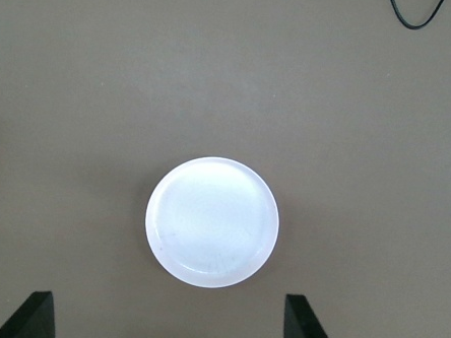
end effector to the empty pink plate at (212, 220) axial	38.4 centimetres
the empty pink plate at (212, 220) sideways distance from gripper	Right by 3.4 centimetres
